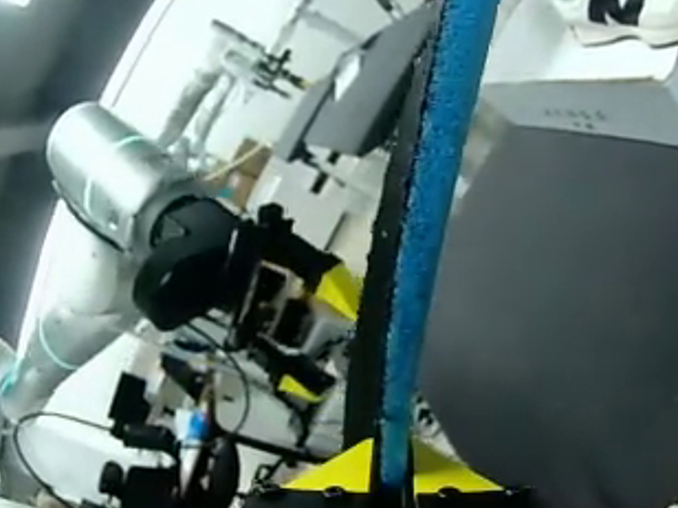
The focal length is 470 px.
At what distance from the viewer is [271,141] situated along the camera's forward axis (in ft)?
13.263

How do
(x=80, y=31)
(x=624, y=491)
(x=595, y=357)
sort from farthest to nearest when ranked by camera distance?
(x=80, y=31), (x=595, y=357), (x=624, y=491)

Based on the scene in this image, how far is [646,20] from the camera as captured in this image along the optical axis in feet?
1.368

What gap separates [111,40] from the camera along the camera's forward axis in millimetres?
3890

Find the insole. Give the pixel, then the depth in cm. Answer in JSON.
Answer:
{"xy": [436, 133], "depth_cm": 6.7}

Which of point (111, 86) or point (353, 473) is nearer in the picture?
point (353, 473)

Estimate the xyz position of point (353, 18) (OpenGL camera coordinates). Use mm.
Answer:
(88, 2384, -4298)

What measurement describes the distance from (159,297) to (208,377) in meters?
1.985

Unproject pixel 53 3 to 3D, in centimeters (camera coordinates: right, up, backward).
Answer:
(-269.2, 230.3, -324.2)

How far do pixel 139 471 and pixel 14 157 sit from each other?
3491mm

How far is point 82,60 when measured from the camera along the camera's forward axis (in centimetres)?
387.6

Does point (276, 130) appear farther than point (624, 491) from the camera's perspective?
Yes

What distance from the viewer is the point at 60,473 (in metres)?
4.512

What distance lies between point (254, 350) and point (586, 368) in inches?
11.79

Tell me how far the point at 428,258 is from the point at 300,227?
12.135ft

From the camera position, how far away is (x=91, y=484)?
4.599 metres

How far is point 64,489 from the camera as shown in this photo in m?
4.546

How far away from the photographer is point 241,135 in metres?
3.965
